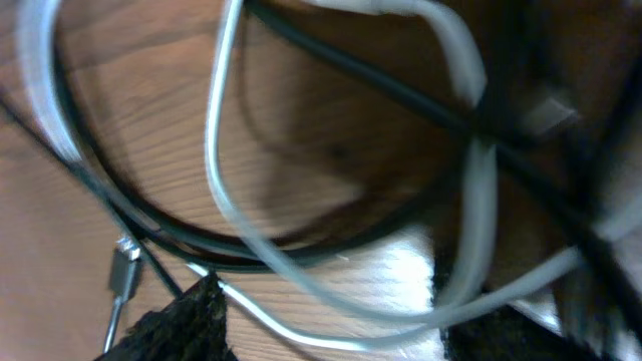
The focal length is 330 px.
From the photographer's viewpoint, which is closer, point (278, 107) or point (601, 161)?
point (601, 161)

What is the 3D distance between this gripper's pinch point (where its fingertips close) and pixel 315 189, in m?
0.034

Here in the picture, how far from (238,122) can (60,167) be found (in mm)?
125

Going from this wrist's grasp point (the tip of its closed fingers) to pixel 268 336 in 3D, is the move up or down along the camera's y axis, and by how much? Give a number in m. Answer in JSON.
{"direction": "down", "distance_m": 0.034}

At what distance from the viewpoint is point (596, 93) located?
0.070m

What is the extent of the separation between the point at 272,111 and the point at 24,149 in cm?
17.0

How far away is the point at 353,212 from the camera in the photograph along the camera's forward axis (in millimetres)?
104

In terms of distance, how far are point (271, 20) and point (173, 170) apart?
0.075 metres

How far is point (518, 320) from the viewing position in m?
0.061

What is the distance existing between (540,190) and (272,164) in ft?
0.255

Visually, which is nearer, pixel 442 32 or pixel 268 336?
pixel 442 32

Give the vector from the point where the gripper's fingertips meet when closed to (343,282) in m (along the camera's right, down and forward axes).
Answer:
(0.009, 0.002, 0.020)

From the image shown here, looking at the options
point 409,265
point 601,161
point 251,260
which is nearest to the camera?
point 601,161

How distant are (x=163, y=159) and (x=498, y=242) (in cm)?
12.5

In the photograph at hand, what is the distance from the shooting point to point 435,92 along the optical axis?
3.26 inches

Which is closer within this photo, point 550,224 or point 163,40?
point 550,224

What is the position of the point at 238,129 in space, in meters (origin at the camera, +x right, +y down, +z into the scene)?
(-0.028, -0.017, 0.114)

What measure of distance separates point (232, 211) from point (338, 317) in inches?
2.25

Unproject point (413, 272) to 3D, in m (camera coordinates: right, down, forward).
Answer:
(0.030, 0.029, 0.102)

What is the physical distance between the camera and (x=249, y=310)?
0.466 ft

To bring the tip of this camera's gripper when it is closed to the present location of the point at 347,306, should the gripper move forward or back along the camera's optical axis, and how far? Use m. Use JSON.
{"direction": "forward", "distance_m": 0.023}

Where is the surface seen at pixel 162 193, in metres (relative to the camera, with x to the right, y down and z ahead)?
(-0.068, 0.006, 0.142)

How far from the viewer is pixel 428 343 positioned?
10.8 centimetres

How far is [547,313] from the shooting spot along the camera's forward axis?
0.289 ft

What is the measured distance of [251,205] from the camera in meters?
0.122

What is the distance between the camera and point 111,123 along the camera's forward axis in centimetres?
14.2

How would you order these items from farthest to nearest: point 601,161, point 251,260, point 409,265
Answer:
point 251,260 > point 409,265 > point 601,161
